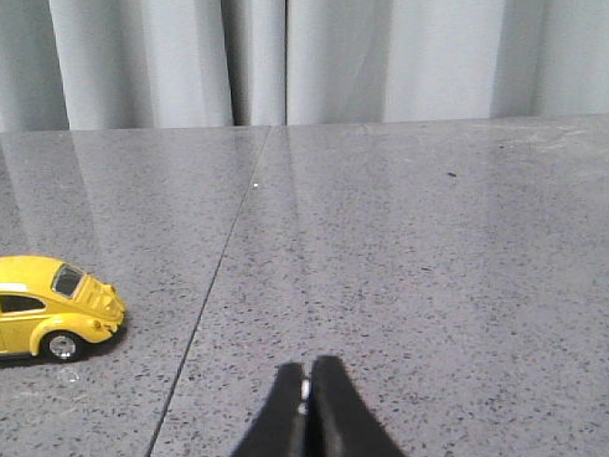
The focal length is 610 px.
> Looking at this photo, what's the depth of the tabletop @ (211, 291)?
33.9 cm
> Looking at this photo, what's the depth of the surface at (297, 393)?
9.7 cm
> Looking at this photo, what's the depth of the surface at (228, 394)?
25.5 cm
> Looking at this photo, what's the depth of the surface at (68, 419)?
24.6 cm
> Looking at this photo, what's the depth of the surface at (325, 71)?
66.5 cm
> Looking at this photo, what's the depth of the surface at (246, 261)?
37.1 cm
